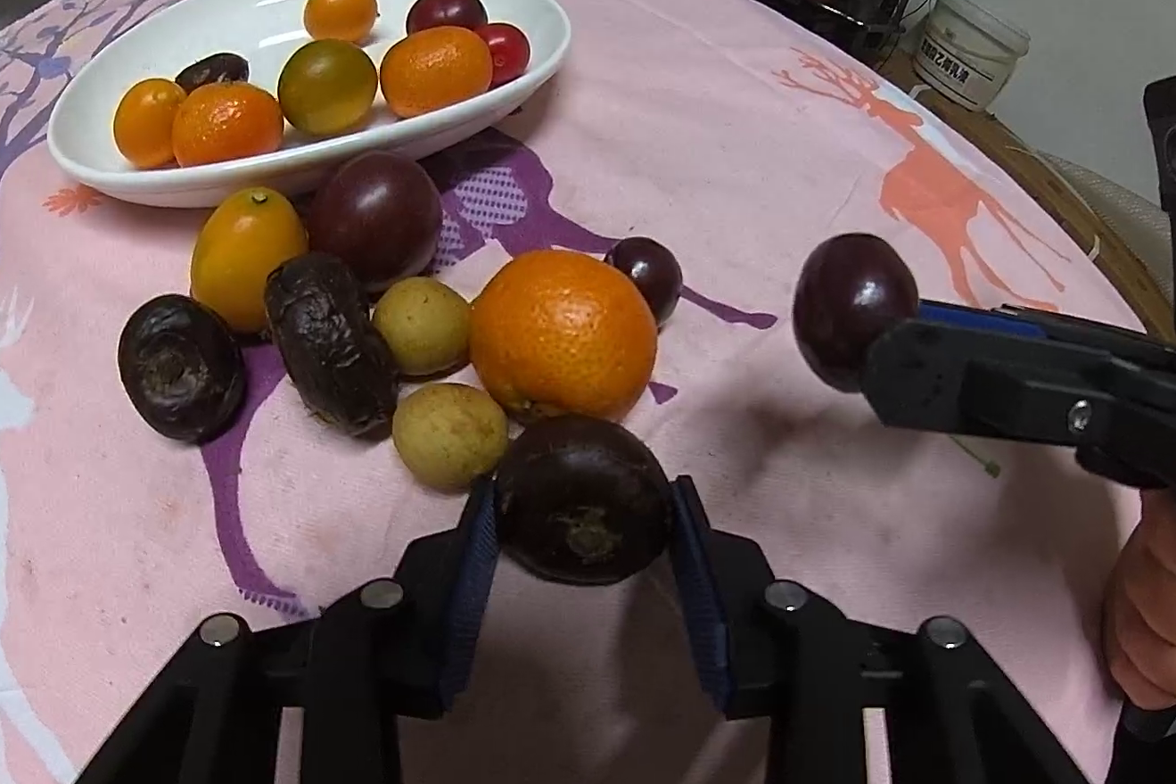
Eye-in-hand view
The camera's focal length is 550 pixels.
Would you mind estimating how wide the dark round passion fruit at [581, 493] is? -> approx. 36 millimeters
What depth would a depth sensor at the camera report for the white oval dish? -> approx. 242 millimeters
How far do you reckon the yellow fruit at [255, 231] is from the white bucket at [968, 50]? -> approx. 1388 millimeters
How far is the dark round passion fruit at [581, 493] located from the white oval dish at [250, 14]? -> approx. 342 millimeters
Which of these is closer to the viewer: the yellow fruit at [255, 231] or the white bucket? -> the yellow fruit
